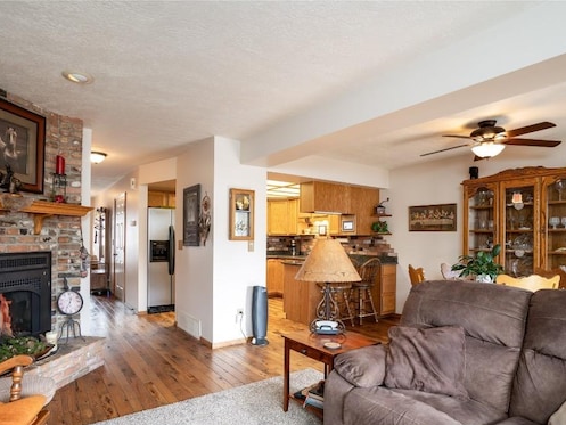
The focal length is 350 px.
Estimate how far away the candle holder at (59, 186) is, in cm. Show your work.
Edges: (61, 174), (57, 202)
Physical span ≈ 27.5 cm
Span in the image = √((61 − 57)² + (202 − 174)²) = 28 px
Depth = focal length × physical span / span in the image = 350 × 27.5 / 28 = 343.8 cm
